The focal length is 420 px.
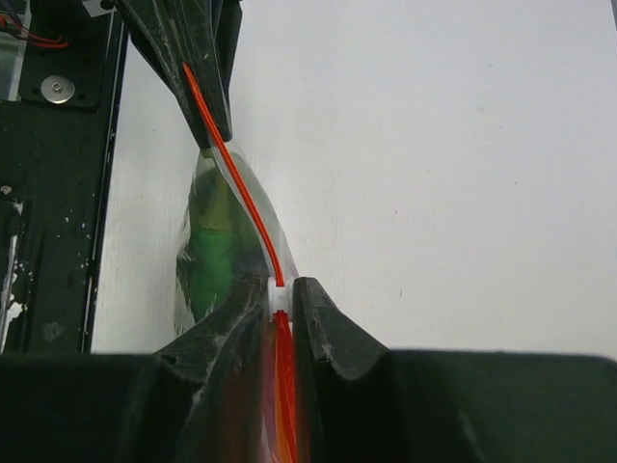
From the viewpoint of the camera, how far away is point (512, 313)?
486 millimetres

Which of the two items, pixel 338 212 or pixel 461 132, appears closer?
pixel 338 212

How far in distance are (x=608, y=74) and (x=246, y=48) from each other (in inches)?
21.34

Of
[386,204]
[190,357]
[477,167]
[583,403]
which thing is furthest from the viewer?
[477,167]

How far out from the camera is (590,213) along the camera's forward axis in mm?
557

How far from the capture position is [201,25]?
0.484 ft

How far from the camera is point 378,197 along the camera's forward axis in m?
0.469

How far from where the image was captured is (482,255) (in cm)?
49.2

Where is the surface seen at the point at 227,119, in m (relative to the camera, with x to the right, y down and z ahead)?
(-0.033, -0.045, 0.166)

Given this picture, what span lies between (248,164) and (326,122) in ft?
0.352

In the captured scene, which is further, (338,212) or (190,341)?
(338,212)

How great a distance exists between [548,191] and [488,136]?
10.5 centimetres

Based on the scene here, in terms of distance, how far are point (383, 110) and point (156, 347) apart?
0.360 metres

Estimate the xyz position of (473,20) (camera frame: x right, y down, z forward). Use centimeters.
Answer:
(22.6, -28.9, 57.6)

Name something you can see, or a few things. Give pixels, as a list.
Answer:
- zipper (244, 198)
- small white slider (278, 298)

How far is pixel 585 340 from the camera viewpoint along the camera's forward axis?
1.665 feet

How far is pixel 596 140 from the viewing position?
1.943 ft

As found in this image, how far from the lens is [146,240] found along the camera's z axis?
1.266 feet
